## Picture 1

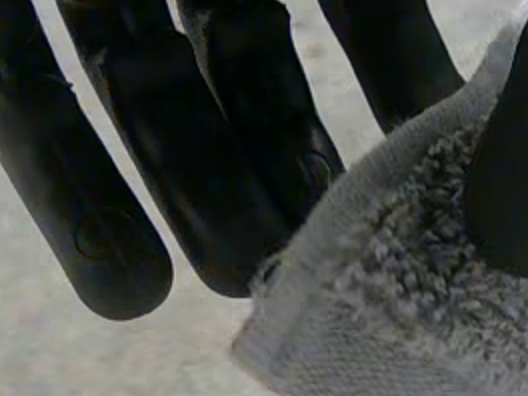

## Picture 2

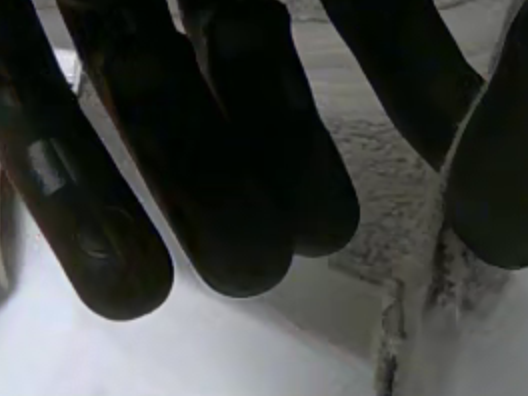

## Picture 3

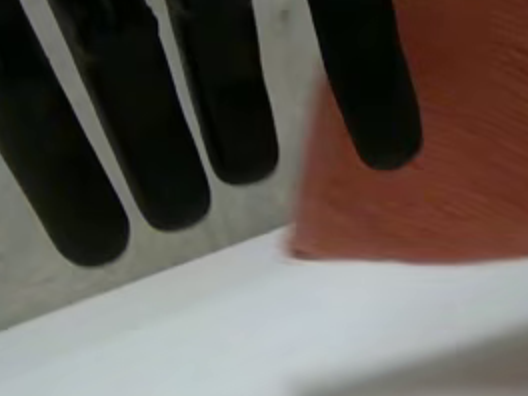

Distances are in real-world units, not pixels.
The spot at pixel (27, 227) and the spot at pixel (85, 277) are 0.053 meters apart.
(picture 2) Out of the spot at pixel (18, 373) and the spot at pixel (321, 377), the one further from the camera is the spot at pixel (18, 373).
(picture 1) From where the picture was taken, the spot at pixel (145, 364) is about 0.665 meters away.
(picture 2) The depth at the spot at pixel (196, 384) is 0.269 meters.
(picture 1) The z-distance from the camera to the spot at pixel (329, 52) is 0.739 meters.
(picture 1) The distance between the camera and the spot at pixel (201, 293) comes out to 0.683 meters.
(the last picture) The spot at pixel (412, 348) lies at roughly 0.273 meters from the camera.
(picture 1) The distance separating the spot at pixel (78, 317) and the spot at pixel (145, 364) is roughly 0.068 meters.
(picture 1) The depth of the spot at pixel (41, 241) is 0.665 meters.
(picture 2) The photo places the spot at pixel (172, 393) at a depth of 0.273 meters.
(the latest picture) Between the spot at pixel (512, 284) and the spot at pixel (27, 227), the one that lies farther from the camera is the spot at pixel (27, 227).
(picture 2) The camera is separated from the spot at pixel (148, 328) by 0.291 meters.
